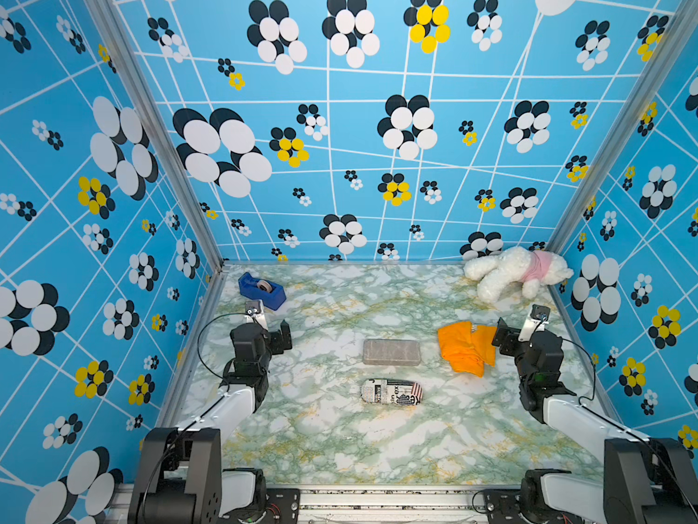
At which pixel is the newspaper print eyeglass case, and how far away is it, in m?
(379, 391), 0.885 m
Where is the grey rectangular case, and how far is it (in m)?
(394, 352), 0.966 m
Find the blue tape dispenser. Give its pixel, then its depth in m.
(265, 292), 1.070 m
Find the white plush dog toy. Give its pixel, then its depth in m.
(529, 269), 1.083 m
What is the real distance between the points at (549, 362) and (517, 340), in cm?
13.6
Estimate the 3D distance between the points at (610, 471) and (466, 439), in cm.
42.7
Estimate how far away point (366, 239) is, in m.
1.200
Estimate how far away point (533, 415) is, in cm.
66.6
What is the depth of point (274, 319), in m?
1.081
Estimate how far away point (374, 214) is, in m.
1.125
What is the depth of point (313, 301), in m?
1.122
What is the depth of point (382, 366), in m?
0.967
